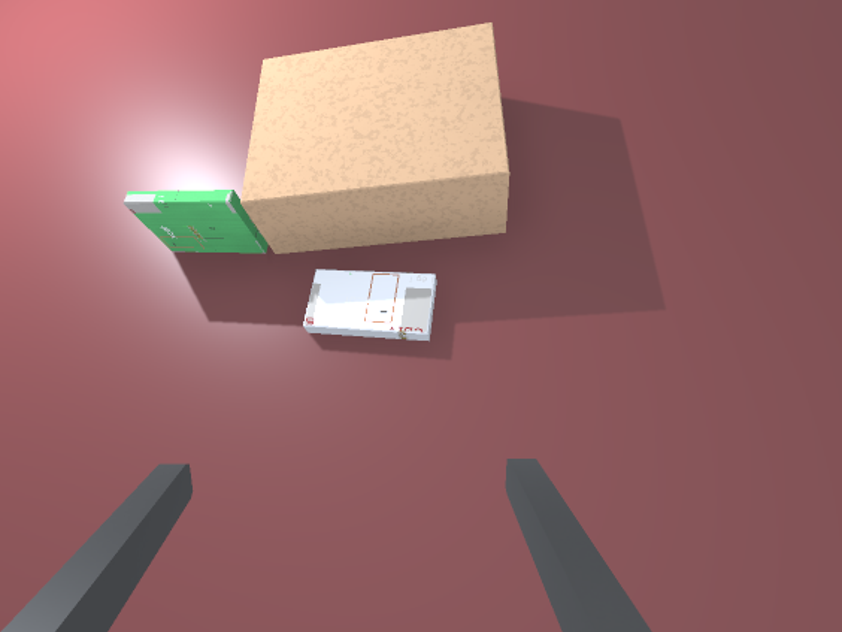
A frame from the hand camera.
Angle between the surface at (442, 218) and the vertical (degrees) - 0°
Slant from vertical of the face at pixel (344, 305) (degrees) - 90°
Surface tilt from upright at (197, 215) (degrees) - 0°
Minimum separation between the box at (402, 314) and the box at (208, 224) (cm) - 4.9 cm
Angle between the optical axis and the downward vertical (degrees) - 26°
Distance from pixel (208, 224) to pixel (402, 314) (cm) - 14.8 cm
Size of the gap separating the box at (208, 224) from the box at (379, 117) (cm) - 0.6 cm
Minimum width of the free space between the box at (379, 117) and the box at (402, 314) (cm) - 2.3 cm
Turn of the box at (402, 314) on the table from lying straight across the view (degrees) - 7°
